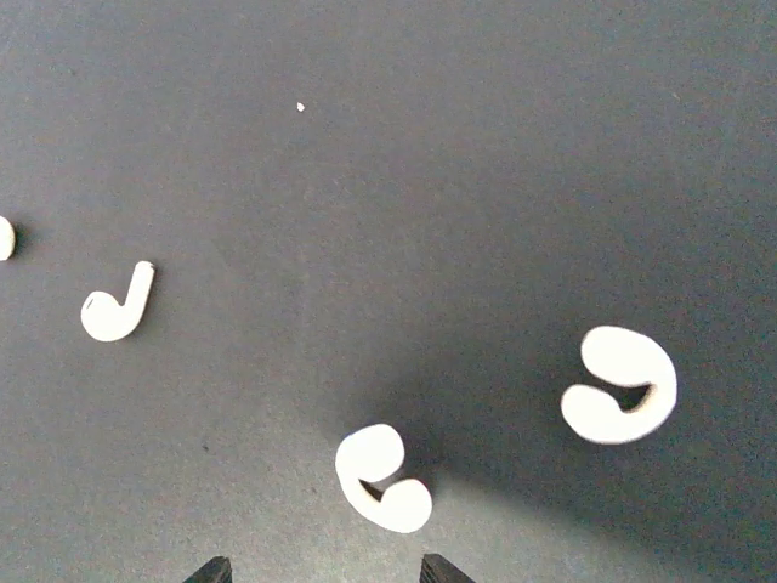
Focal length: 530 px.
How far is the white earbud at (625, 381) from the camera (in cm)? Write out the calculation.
Actual span ≈ 2.8 cm
Edges: (602, 444), (643, 335)
Span in the image = √((643 − 602)² + (444 − 335)²) = 116 px
Depth = focal length × actual span / span in the image = 530 × 2.8 / 116 = 12.8 cm
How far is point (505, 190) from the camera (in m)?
0.150
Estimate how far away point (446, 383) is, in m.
0.147
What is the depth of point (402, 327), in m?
0.154
